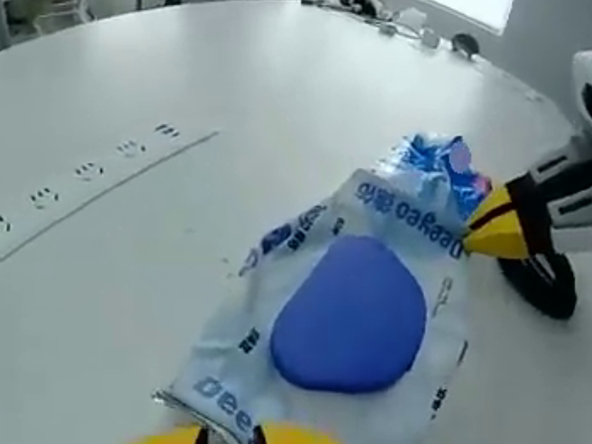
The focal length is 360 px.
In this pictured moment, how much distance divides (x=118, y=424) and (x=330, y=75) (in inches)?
20.24

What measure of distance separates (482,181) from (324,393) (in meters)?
0.29

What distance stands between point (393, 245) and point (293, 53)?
46.0 cm

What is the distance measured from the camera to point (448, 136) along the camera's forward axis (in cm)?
44.4

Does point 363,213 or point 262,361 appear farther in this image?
point 363,213

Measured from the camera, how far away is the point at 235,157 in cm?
29.0

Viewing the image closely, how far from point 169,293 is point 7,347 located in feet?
0.32

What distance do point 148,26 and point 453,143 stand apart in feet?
2.05

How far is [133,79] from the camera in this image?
0.39 meters

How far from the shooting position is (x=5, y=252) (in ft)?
0.56

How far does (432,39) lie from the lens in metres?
1.06

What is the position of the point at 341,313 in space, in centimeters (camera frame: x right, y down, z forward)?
(2.4, 4.7, 18.1)

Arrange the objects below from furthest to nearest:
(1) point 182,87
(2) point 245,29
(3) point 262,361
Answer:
(2) point 245,29 > (1) point 182,87 > (3) point 262,361

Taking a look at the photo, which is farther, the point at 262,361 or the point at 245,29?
the point at 245,29

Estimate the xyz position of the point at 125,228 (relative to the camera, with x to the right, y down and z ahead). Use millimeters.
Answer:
(-107, 2, 208)

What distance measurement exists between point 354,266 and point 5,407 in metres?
0.20

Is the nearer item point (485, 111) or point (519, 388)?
point (519, 388)

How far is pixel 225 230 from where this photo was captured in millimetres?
225

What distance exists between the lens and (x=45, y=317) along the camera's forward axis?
0.493 feet

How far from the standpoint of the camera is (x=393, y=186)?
0.25 metres

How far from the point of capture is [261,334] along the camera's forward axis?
16.4cm

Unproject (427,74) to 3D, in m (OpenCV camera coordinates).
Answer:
(0.299, -0.328, 0.708)

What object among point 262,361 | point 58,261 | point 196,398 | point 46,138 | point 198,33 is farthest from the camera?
point 198,33
